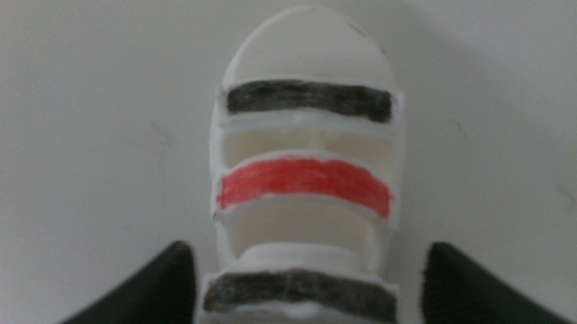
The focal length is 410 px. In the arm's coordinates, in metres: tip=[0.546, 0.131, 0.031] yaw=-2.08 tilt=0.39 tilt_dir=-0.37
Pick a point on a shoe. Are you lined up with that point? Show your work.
Shoe: at (306, 181)
Going straight down, the gripper lands at: (311, 269)
Error right in the image ≈ -0.001 m
Error up in the image ≈ 0.026 m
Image right, in the arm's axes = (cos(yaw), sin(yaw)) = (cos(-2.08), sin(-2.08)) = (-0.487, -0.873)
Image up, in the arm's axes = (-sin(yaw), cos(yaw)) = (0.873, -0.487)
Move = error right × image right + error up × image up = -0.001 × (-0.487, -0.873) + 0.026 × (0.873, -0.487) = (0.023, -0.012) m
Goal = tip + move = (0.546, 0.131) + (0.023, -0.012) = (0.569, 0.119) m
Distance to move = √(0.023² + (-0.012)²) = 0.026 m
Lined up (within 0.02 m)? 0.026 ≥ 0.02, so no
